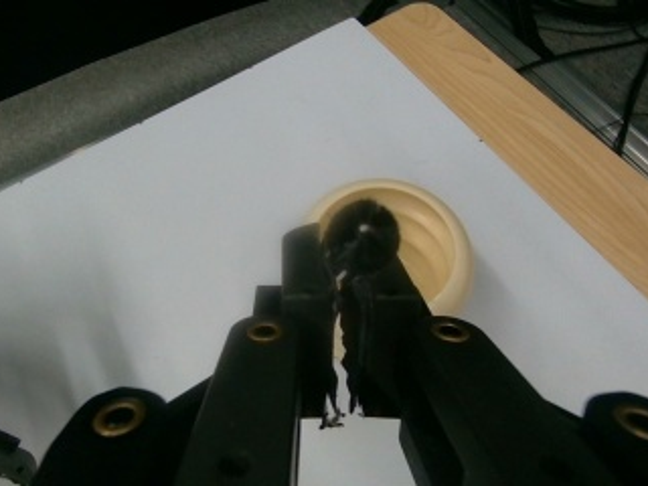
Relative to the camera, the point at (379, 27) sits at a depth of 48.7 centimeters.
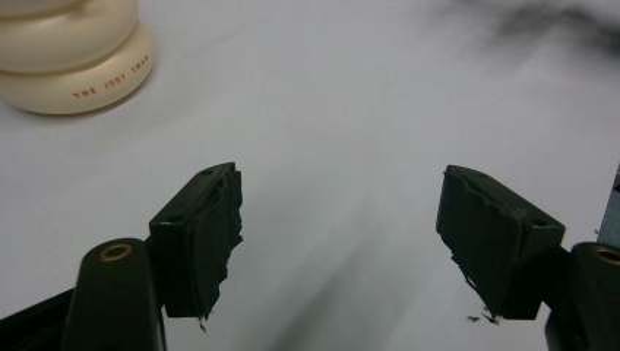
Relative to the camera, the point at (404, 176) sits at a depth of 19.9 centimeters.
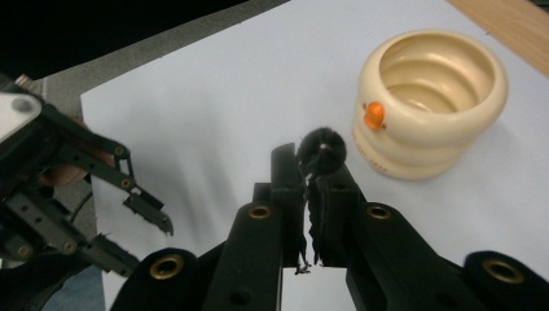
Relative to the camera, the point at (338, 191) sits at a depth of 7.9 centimeters.
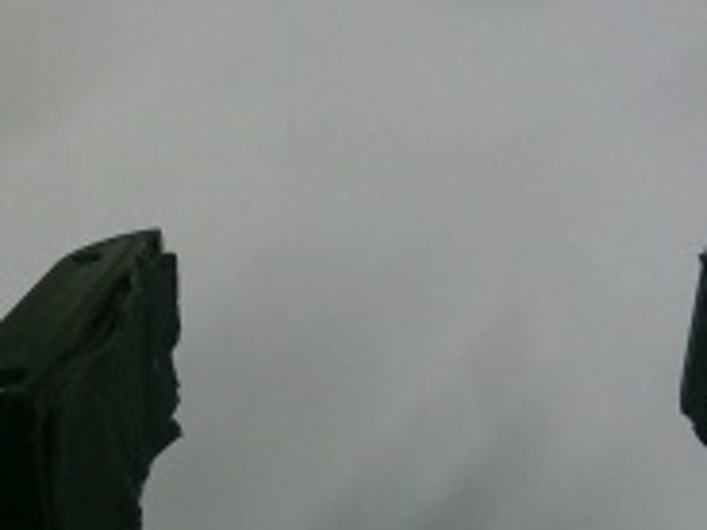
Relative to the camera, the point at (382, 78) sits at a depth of 23.1 centimeters.
